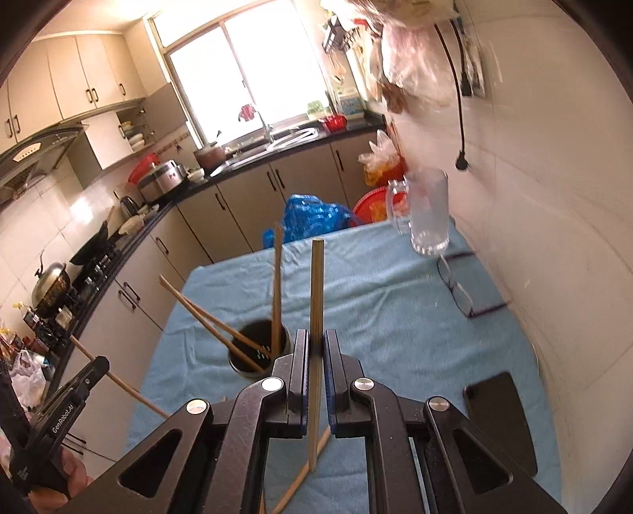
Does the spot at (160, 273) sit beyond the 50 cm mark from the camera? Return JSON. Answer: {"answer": true}
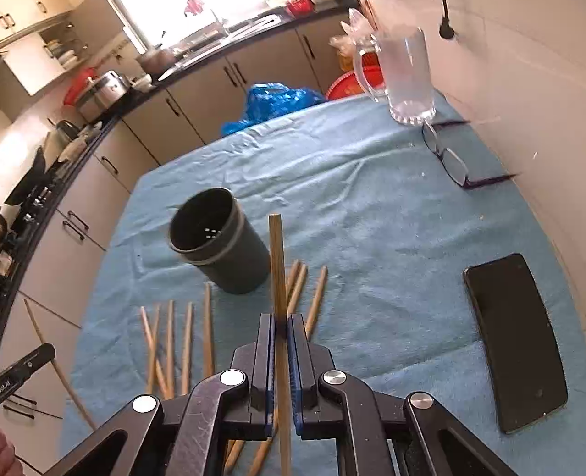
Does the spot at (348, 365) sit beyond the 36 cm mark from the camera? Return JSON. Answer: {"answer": false}
